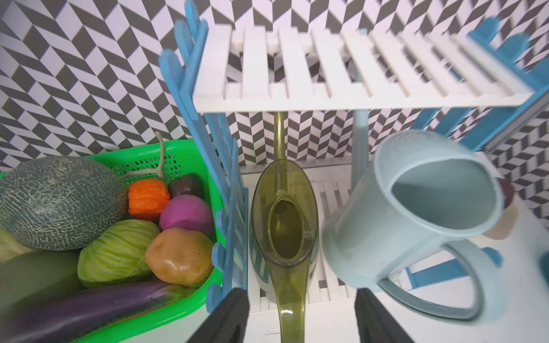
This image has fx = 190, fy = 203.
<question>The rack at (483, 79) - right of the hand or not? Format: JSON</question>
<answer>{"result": true}</answer>
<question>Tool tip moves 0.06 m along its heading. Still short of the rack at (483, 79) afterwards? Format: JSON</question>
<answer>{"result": true}</answer>
